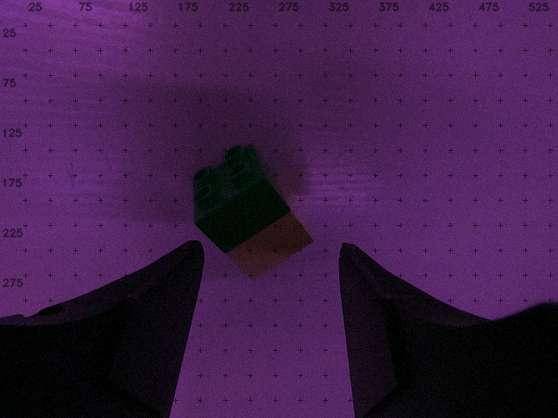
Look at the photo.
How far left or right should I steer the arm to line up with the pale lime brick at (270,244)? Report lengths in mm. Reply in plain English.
The side-to-side move that centers the gripper on the pale lime brick at (270,244) is 3 mm to the right.
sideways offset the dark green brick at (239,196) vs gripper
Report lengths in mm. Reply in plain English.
The left-right offset of the dark green brick at (239,196) with respect to the end effector is 8 mm to the left.
